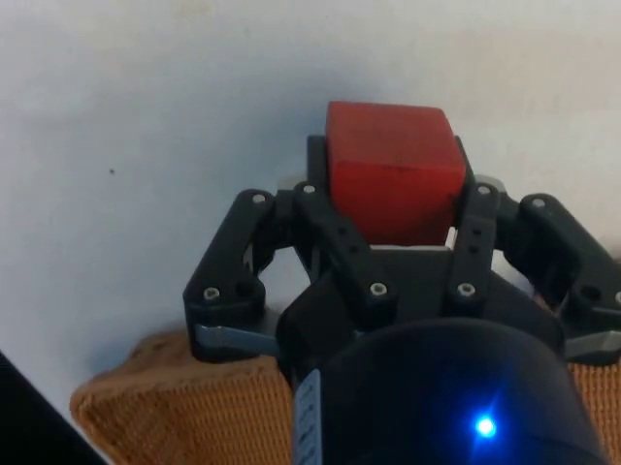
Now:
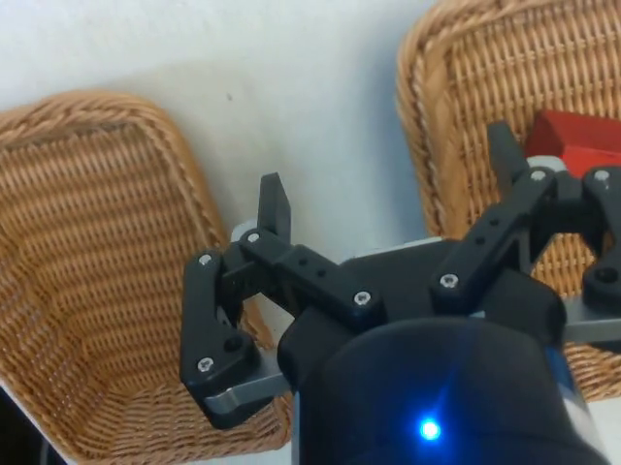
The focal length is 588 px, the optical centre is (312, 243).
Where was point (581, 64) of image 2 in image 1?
out of view
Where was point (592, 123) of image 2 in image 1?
out of view
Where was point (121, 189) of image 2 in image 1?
hidden
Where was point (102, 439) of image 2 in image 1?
out of view
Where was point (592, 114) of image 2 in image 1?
out of view
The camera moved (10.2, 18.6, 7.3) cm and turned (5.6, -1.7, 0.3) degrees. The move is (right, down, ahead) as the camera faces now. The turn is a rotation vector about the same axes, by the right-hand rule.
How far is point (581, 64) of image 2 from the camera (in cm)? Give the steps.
Same point in image 1: out of view, so can't triangulate
Depth by eye ≈ 33.4 cm
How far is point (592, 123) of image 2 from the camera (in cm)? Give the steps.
Same point in image 1: out of view, so can't triangulate
Depth by eye ≈ 33.2 cm
